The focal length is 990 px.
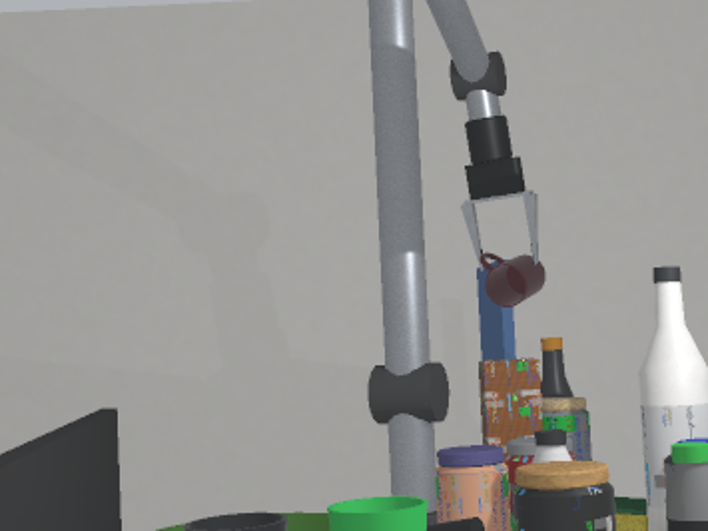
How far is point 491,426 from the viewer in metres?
1.178

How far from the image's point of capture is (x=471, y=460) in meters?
0.965

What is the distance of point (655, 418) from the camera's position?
103.2 centimetres

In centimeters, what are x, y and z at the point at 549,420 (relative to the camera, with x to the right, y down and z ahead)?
(25.0, 19.7, 123.6)

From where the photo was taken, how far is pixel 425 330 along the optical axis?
1.161 m

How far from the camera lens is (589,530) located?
80.8 cm

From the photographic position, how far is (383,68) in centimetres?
118.3

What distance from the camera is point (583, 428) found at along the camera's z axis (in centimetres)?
123.3

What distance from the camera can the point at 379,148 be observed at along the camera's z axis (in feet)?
3.875

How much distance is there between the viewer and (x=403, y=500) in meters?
0.763
